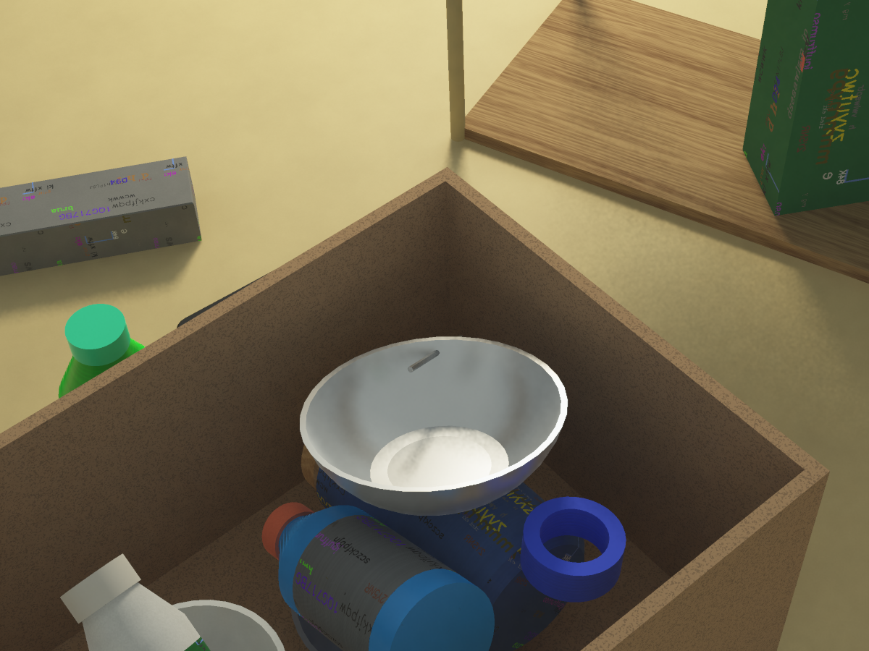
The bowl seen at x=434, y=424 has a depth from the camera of 0.738 meters.
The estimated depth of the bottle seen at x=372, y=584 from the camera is 0.647 meters.
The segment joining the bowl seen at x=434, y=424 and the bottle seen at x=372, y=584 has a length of 0.115 meters.
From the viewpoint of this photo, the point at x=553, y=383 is 0.701 meters away.
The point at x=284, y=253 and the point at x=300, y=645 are 0.294 meters apart.
